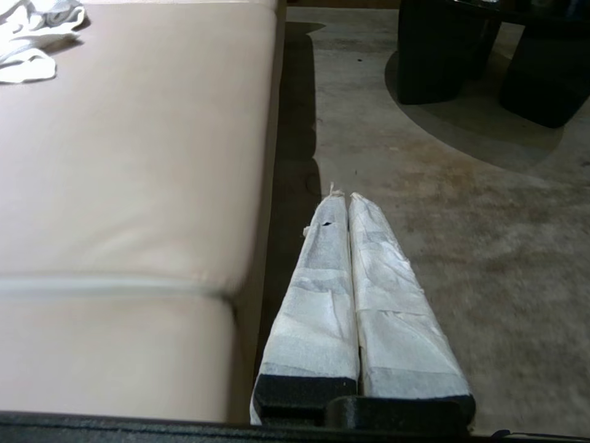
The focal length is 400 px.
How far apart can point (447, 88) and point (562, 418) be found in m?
1.040

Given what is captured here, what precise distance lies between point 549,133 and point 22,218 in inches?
55.84

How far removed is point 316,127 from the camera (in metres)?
1.272

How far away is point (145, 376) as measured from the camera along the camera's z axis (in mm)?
296

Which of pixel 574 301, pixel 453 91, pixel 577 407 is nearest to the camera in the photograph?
pixel 577 407

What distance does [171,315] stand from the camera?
33.3cm

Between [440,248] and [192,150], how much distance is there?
0.666m

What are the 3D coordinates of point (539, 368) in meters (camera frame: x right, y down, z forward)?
(0.466, 0.280, 0.731)

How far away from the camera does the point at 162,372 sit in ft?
0.982

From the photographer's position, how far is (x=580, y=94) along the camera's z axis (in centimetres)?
116.0

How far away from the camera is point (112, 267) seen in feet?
1.199

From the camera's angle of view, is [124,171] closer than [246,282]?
No

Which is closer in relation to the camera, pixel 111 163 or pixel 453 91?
pixel 111 163

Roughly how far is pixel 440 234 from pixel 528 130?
0.601 metres

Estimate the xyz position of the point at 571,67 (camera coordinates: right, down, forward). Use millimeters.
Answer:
(811, -452, 1133)

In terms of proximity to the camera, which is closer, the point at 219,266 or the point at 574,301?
the point at 219,266

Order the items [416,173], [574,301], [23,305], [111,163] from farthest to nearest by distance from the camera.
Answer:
[416,173] > [574,301] > [111,163] > [23,305]

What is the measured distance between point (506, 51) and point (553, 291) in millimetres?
1221

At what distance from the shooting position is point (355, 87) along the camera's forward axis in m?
1.444

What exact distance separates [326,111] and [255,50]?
0.670 metres

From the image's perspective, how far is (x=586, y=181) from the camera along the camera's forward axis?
3.597 feet

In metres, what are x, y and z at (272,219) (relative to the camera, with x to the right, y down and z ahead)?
(-0.055, -0.005, 0.993)

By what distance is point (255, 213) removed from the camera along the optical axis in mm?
439
